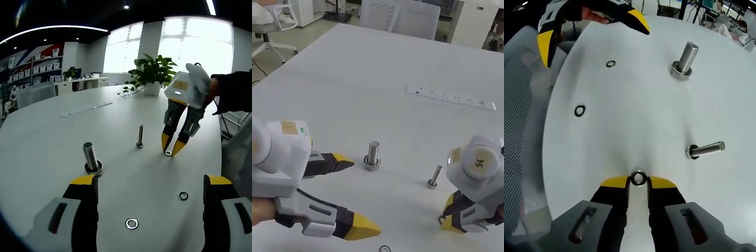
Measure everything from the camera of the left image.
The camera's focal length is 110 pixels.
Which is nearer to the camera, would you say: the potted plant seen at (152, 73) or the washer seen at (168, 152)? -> the washer
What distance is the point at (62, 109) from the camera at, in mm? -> 539 mm
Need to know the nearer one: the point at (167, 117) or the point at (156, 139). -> the point at (167, 117)
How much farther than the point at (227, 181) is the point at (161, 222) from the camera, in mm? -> 50 mm
